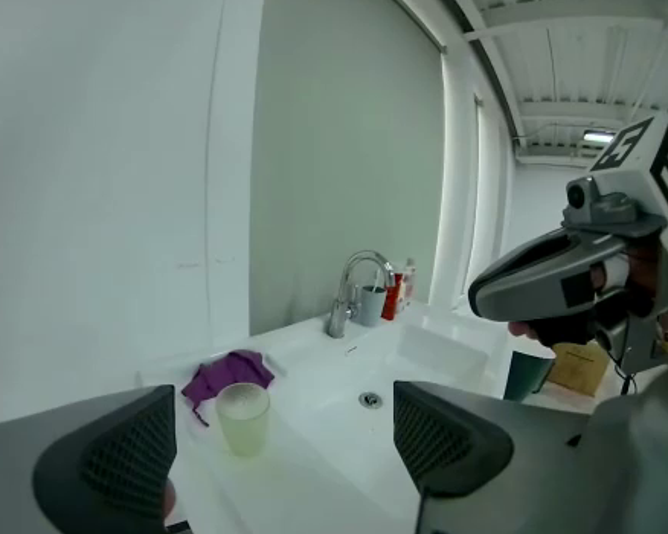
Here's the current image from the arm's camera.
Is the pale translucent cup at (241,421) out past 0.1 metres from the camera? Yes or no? Yes
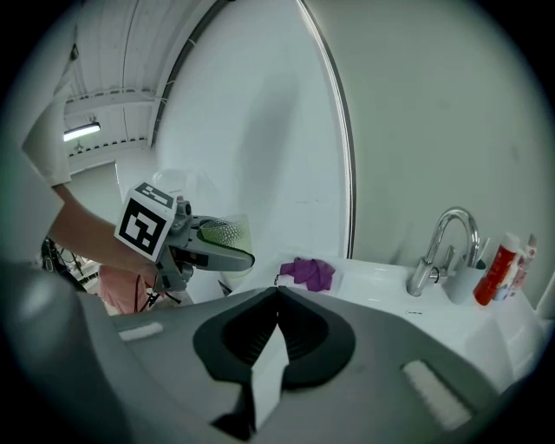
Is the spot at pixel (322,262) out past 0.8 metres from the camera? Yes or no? No
